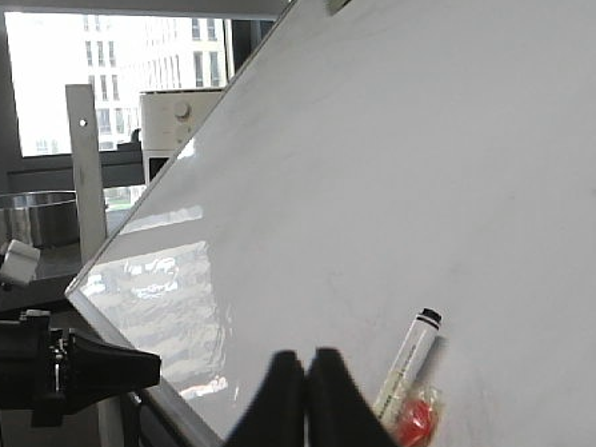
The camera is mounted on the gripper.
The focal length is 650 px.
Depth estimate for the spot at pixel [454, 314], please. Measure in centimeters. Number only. 41
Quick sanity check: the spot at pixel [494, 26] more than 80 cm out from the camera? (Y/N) N.
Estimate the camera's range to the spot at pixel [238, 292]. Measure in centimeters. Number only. 62
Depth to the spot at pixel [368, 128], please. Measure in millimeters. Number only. 625
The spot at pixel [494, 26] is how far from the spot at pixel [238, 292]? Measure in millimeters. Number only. 335
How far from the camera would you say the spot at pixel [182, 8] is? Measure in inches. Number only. 63
